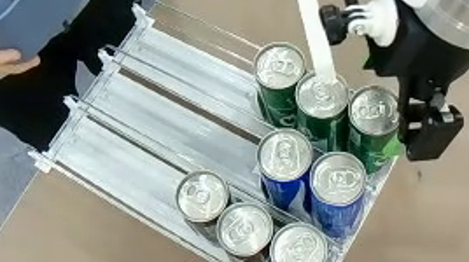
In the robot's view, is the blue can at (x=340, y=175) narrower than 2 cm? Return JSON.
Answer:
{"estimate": false}
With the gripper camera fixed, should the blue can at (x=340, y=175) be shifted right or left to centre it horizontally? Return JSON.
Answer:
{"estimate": "left"}
